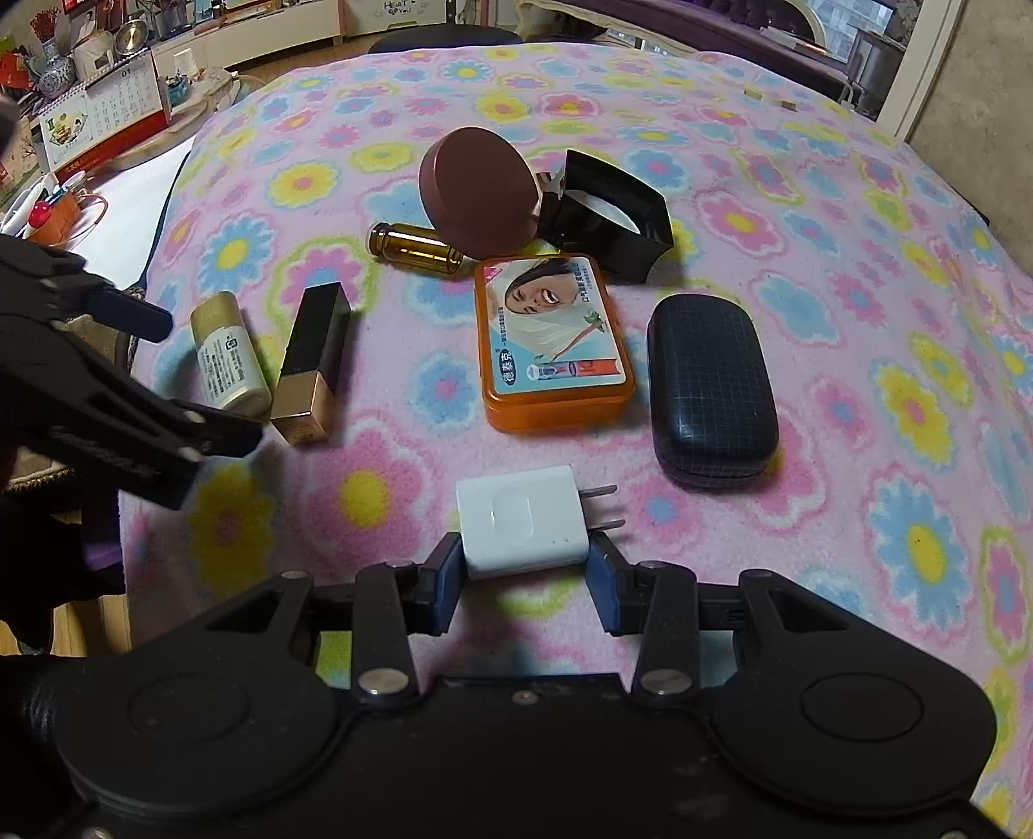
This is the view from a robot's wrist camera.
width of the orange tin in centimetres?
5.6 cm
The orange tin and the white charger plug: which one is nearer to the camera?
the white charger plug
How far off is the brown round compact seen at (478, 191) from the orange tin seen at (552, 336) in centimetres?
9.5 cm
